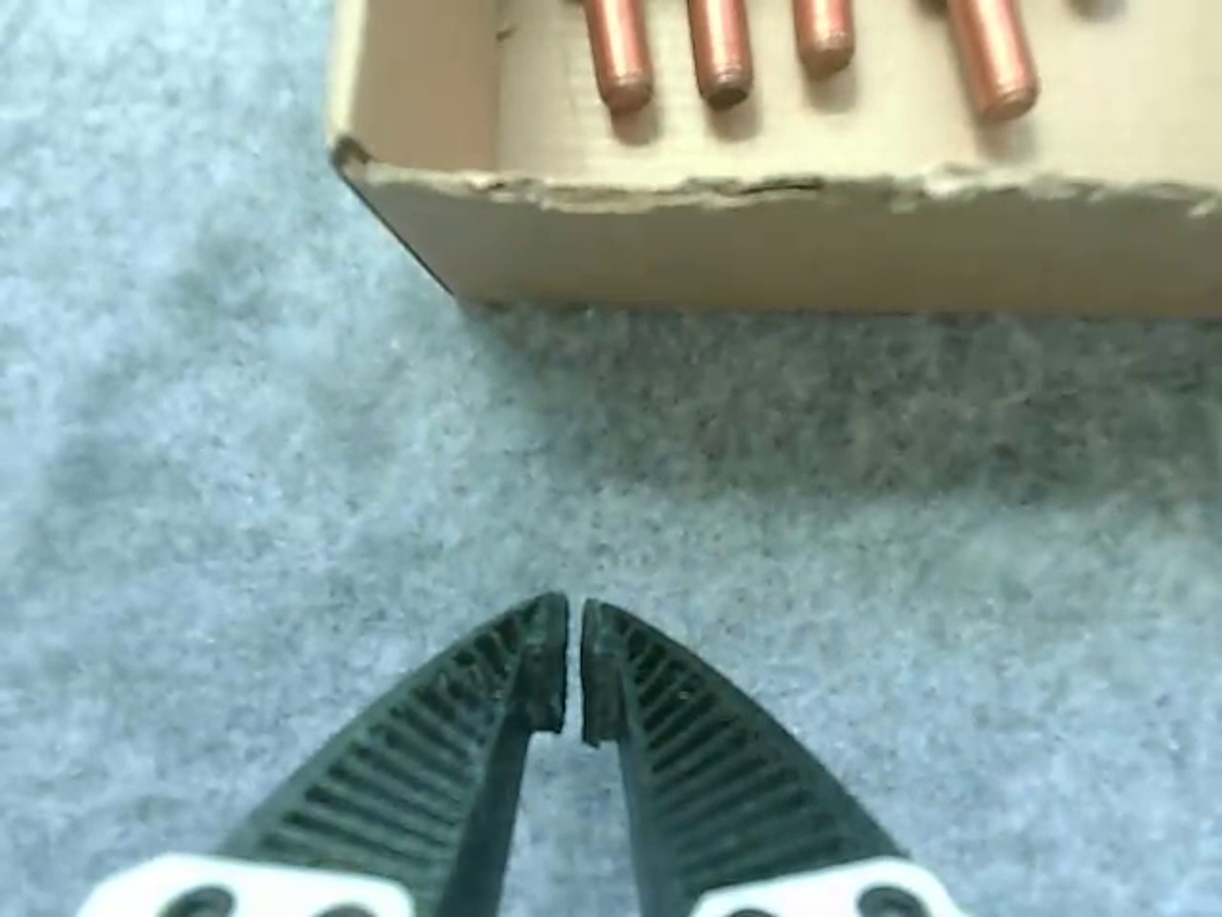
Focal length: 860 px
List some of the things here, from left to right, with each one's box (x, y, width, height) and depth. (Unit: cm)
1. cardboard box: [327, 0, 895, 315], 14.4 cm
2. copper cylinder: [584, 0, 69, 115], 14.3 cm
3. copper cylinder: [687, 0, 67, 109], 14.2 cm
4. copper cylinder: [947, 0, 94, 122], 13.6 cm

